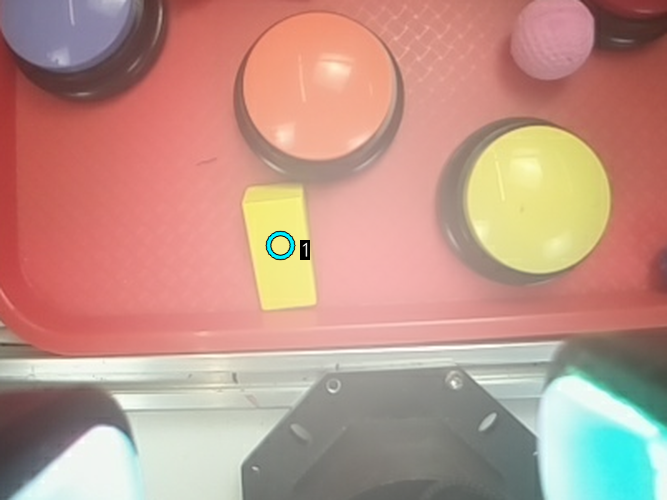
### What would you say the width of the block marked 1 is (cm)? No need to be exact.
Roughly 3 centimeters

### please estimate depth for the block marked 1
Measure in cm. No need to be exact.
Roughly 27 centimeters

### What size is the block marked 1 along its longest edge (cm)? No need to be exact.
Roughly 6 centimeters

